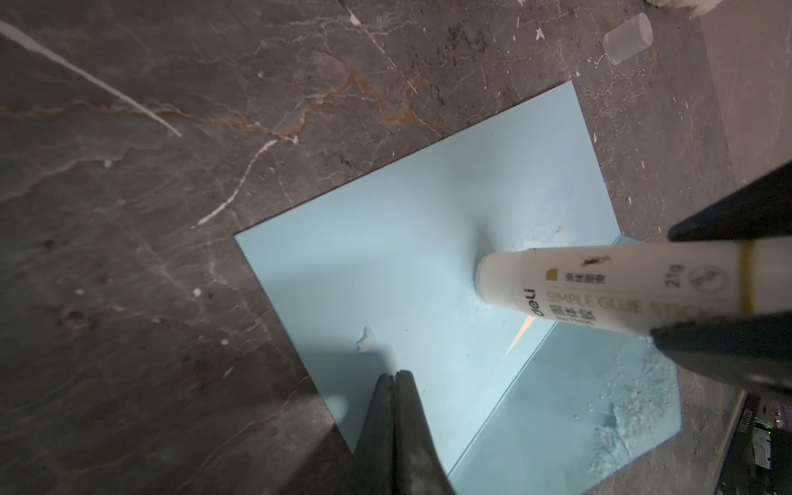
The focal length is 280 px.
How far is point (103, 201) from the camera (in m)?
0.067
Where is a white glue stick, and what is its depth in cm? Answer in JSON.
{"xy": [625, 287], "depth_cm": 7.5}
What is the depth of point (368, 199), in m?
0.102
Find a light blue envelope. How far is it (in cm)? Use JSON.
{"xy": [364, 260], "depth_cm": 9.9}
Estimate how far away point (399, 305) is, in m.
0.104
